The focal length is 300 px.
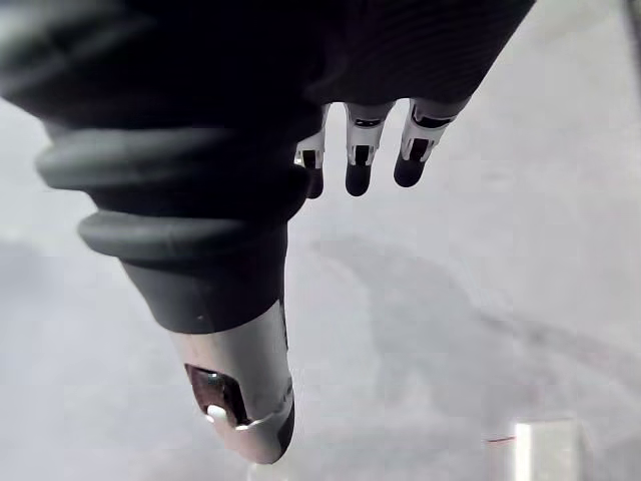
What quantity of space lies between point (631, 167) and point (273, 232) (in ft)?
2.321

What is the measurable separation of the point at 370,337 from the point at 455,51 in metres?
0.196

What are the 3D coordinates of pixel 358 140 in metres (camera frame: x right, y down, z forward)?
(0.022, -0.054, 0.147)

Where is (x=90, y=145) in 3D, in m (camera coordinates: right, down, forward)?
(-0.032, -0.015, 0.043)

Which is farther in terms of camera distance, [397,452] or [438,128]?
[397,452]

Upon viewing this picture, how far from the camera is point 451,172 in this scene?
299 mm

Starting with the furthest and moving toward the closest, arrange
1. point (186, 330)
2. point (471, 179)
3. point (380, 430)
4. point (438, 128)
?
point (471, 179) > point (380, 430) > point (438, 128) > point (186, 330)

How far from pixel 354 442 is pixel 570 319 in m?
0.301

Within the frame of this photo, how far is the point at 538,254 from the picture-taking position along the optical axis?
336 mm

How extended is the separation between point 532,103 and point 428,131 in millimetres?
378

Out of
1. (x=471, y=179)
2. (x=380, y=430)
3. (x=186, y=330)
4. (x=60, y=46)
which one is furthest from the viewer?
(x=471, y=179)

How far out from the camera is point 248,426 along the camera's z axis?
8.2cm

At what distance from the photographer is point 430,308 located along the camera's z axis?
257mm

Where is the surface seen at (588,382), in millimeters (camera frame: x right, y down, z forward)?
(313, 150, 337)

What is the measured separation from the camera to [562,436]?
30.2cm

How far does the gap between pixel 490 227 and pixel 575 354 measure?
0.181m

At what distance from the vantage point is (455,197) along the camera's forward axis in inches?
11.62

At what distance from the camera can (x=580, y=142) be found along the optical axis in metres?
0.428

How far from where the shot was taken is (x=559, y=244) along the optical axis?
35.7cm

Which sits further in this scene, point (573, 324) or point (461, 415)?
point (573, 324)

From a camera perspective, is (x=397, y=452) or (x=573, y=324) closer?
(x=397, y=452)

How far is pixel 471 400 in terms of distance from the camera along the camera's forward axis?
0.850 ft

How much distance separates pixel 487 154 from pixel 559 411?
27.9cm
